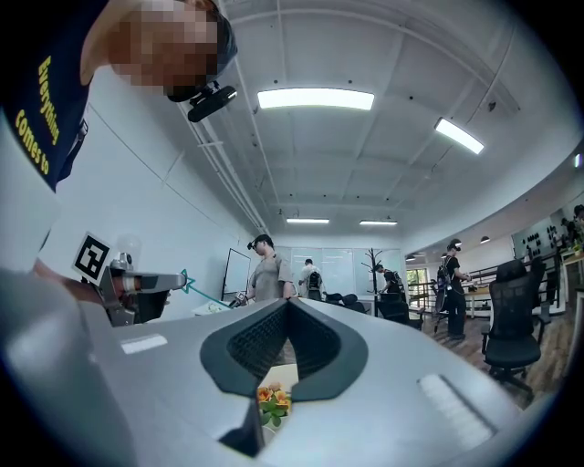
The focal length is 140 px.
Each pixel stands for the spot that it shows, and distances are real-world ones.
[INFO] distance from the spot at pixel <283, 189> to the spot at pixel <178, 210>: 9.4 feet.
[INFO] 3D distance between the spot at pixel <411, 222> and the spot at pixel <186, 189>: 20.6 feet.
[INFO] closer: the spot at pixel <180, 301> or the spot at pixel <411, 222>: The spot at pixel <180, 301>.
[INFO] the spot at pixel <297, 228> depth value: 16.6 feet.
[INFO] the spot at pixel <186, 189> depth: 5.9 feet.
